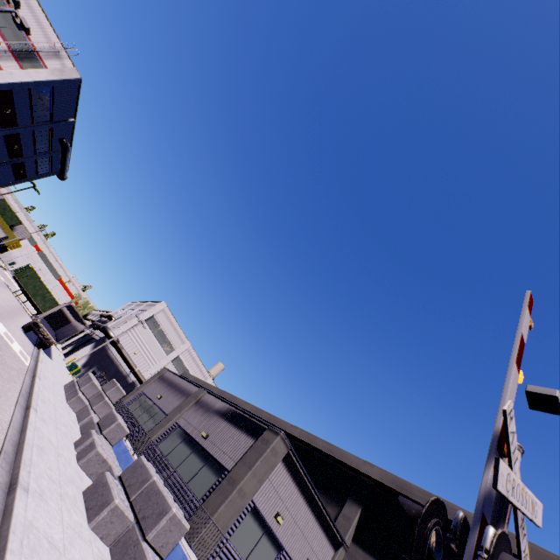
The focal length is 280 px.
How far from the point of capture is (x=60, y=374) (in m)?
24.9

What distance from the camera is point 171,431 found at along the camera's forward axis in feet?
55.2

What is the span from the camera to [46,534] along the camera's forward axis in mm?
5766

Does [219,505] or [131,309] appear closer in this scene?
[219,505]

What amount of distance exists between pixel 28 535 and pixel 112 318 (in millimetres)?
54259

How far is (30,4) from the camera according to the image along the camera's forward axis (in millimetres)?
24891

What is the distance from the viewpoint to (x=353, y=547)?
1490 cm

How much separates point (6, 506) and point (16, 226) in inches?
3605

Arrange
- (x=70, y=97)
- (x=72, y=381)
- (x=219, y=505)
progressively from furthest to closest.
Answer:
(x=70, y=97) → (x=72, y=381) → (x=219, y=505)

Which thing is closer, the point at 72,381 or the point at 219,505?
the point at 219,505

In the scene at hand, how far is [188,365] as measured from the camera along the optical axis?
157 feet

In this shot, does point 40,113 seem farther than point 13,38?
Yes

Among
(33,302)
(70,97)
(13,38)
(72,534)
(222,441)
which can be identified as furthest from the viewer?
(33,302)

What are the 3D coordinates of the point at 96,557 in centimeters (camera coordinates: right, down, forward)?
(-464, 703, 709)

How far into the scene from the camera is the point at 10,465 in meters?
6.80

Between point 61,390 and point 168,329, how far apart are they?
27.0 metres

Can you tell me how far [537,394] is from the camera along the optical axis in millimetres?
7473

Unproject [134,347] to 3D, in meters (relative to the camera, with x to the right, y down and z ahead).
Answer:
(-22.28, 10.37, 42.81)

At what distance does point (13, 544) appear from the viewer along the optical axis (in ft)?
15.1

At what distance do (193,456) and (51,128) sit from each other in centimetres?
3934

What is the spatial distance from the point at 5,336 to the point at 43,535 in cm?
1596

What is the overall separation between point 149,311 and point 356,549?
39.6 metres

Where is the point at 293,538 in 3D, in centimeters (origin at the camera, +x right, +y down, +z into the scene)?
(63, 1199, 1298)
